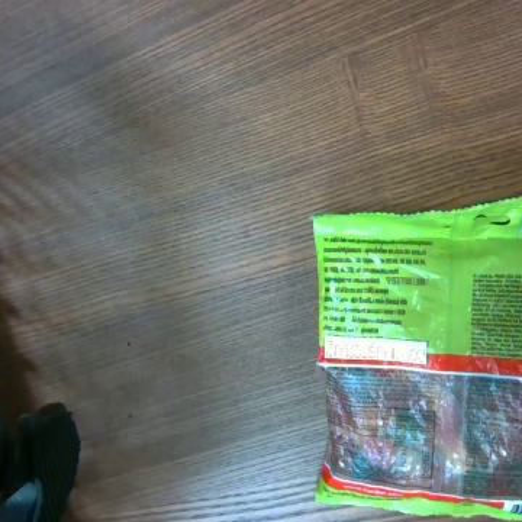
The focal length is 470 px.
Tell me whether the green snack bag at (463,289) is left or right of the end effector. Right!
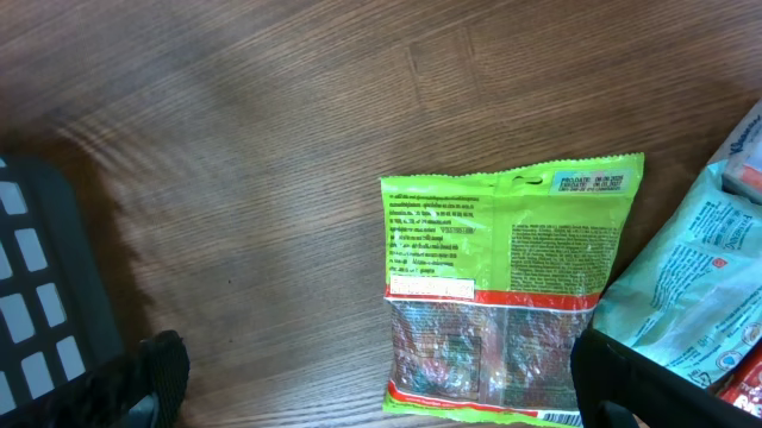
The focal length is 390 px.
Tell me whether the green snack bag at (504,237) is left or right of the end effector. Right!
